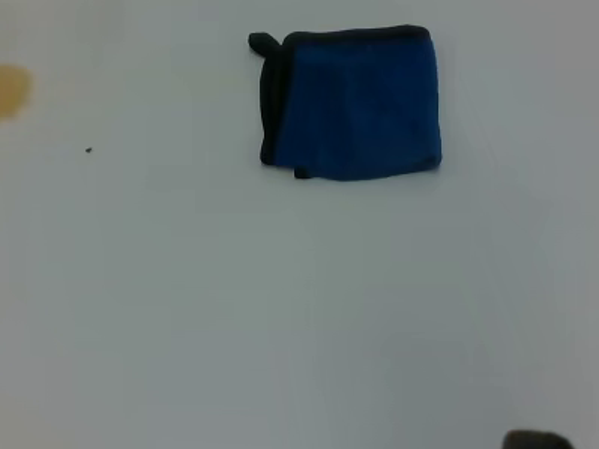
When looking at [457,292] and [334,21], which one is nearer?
[457,292]

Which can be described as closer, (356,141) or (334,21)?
(356,141)

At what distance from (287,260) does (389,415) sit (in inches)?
4.36

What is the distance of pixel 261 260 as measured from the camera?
1.793 feet

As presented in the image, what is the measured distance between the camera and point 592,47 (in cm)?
62.8

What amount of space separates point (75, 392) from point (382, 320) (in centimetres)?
17.8

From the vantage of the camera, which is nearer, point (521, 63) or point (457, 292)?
point (457, 292)

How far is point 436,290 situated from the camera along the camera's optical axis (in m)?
0.536

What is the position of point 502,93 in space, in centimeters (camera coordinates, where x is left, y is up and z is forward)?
(-13.2, 8.5, 60.9)

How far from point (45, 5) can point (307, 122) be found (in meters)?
0.216

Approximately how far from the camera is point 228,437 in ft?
1.613

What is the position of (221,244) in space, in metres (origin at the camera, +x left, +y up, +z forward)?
(0.047, -0.012, 0.552)

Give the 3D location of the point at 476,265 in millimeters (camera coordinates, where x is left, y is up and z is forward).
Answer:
(-104, -24, 545)

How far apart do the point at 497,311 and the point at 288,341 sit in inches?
4.76

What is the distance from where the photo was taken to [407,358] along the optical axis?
0.515 meters

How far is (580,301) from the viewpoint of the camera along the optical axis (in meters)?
0.533

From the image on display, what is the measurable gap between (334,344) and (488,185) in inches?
5.68

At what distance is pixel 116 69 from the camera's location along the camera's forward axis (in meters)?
0.620

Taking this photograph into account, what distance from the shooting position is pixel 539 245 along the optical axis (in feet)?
1.808

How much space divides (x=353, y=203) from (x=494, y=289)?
9.9cm

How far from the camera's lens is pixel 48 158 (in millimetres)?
583
